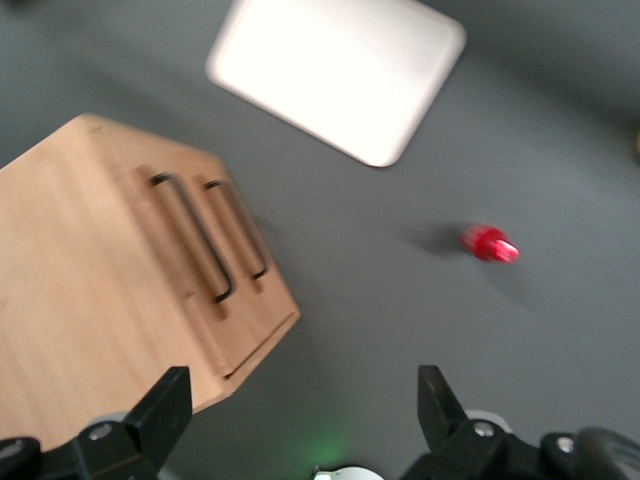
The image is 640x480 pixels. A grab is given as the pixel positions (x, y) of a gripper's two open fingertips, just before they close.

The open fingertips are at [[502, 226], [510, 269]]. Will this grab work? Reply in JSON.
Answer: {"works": true}

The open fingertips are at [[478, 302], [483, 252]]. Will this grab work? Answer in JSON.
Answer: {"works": false, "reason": "finger_hits_object"}

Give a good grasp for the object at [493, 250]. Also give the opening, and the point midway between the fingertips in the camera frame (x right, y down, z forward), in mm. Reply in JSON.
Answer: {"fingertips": [[495, 224], [499, 274]], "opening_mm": 66, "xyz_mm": [230, 13, 511]}

